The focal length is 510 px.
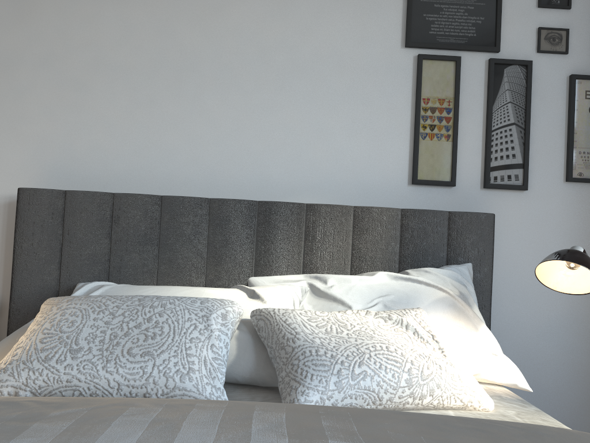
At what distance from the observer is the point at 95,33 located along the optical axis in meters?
1.97

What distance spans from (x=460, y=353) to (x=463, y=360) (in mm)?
21

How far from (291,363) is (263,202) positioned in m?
0.78

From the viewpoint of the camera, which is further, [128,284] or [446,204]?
[446,204]

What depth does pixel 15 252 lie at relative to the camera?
1771 millimetres

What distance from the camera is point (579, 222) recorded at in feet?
6.46

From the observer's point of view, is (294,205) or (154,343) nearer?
(154,343)

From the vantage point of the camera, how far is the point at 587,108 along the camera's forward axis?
6.48 ft

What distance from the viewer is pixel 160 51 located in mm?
1968

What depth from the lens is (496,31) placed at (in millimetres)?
1976

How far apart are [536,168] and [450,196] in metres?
0.35

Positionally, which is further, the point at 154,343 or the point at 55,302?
the point at 55,302

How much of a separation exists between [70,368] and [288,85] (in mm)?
1325

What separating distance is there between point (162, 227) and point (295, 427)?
1162 mm

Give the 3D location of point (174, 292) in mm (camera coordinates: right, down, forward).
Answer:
(-370, 189, 1565)

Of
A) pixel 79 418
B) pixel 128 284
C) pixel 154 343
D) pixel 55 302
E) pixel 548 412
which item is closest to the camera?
pixel 79 418

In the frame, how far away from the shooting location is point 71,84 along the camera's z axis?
1.96 metres

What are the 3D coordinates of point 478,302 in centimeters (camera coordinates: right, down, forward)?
(64, 25, 179)

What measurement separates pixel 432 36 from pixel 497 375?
1278 mm

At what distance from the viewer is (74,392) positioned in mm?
1040

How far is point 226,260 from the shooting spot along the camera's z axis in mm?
1777

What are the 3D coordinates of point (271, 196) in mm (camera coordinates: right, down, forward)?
(-91, -130, 1954)

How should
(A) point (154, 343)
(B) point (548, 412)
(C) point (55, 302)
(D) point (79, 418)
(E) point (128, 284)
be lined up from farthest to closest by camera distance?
(B) point (548, 412), (E) point (128, 284), (C) point (55, 302), (A) point (154, 343), (D) point (79, 418)
